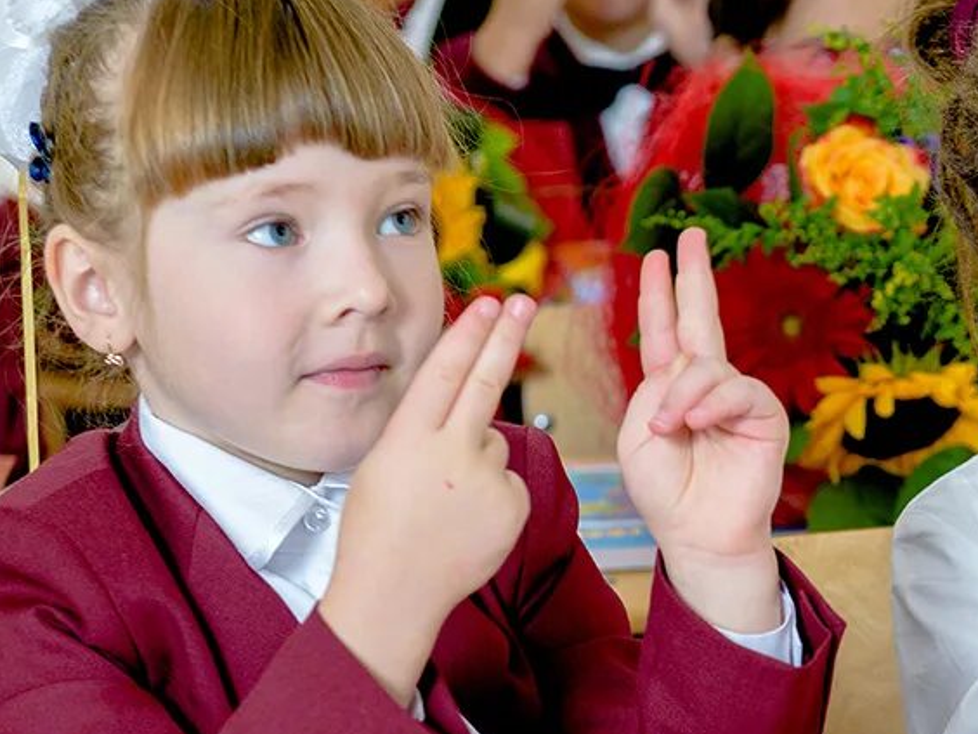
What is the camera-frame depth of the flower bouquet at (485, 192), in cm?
260.5
